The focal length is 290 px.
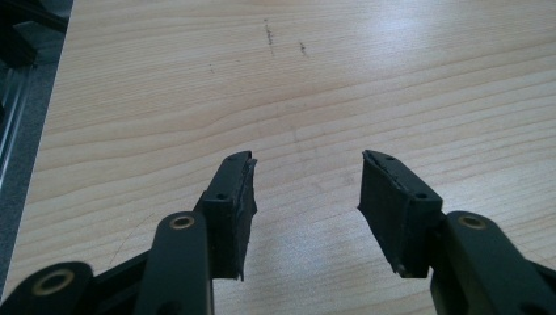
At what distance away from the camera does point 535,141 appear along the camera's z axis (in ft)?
0.504

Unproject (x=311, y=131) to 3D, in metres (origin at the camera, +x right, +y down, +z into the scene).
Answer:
(0.019, -0.015, 0.164)

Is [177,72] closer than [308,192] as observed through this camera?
No

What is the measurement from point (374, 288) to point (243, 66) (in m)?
0.152

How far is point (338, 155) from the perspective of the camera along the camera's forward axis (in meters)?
0.155

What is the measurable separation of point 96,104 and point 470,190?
22.3cm

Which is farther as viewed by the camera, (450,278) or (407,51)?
(407,51)

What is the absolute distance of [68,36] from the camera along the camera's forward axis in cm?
21.8

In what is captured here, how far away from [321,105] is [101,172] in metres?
0.132

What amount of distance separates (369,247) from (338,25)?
0.158 meters

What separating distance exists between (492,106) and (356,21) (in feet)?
0.353

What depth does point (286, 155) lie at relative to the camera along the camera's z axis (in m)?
0.157

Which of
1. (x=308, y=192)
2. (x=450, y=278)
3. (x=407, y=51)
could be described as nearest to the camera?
(x=450, y=278)

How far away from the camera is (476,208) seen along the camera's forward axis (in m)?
0.137

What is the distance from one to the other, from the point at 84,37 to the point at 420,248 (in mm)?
261

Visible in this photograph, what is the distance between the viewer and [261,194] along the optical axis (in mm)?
146

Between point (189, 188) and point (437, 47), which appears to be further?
point (437, 47)

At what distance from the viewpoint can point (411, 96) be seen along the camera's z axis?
173 millimetres

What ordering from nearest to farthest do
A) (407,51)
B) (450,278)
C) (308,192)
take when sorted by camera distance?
(450,278) < (308,192) < (407,51)

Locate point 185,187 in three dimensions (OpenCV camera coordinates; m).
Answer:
(-0.049, 0.015, 0.151)

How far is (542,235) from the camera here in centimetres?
13.0

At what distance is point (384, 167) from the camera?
0.089 metres

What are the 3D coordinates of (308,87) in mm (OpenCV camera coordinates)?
(19, -45, 180)
